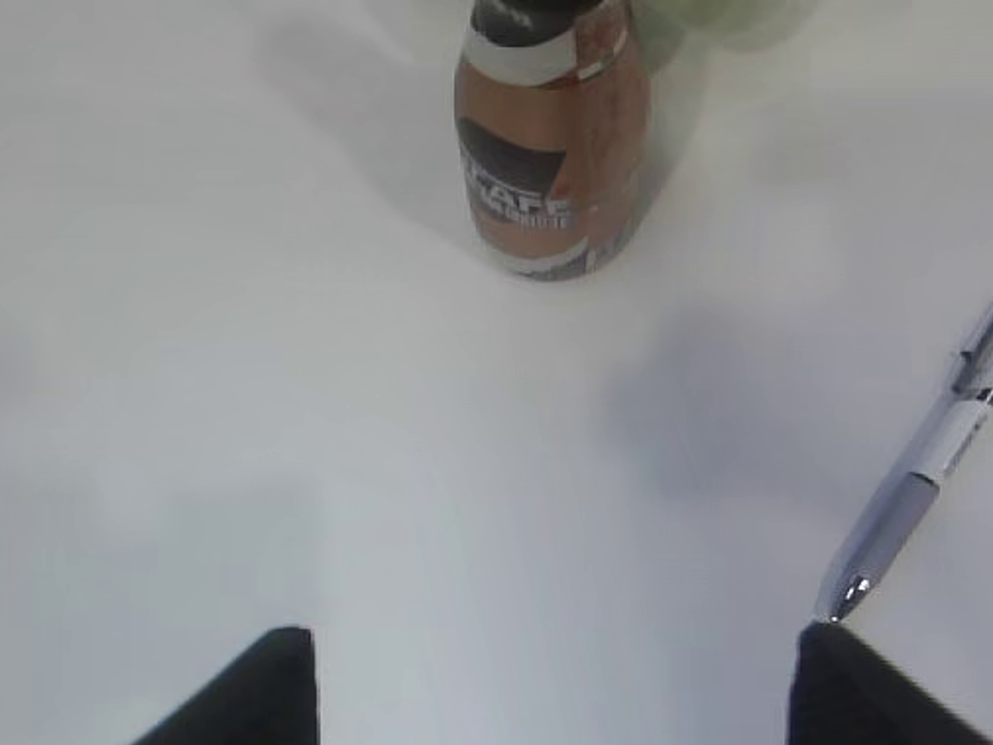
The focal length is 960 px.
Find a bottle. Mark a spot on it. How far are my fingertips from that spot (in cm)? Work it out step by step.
Where the fingertips would meet: pixel (553, 694), depth ≈ 12.0 cm
Bottle: pixel (549, 77), depth ≈ 24.2 cm
Forward = object depth - fingertip depth = 24.2 - 12.0 = 12.2 cm
Right of the fingertips ≈ 0.1 cm
Down from the fingertips ≈ -12.2 cm
Distance = √(forward² + right² + down²) = √(12.2² + 0.1² + (-12.2)²) = 17.3 cm
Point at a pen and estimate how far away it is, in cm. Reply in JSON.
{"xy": [992, 364], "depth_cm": 32.8}
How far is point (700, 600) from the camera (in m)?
0.319
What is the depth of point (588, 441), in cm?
33.3
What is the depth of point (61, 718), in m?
0.316
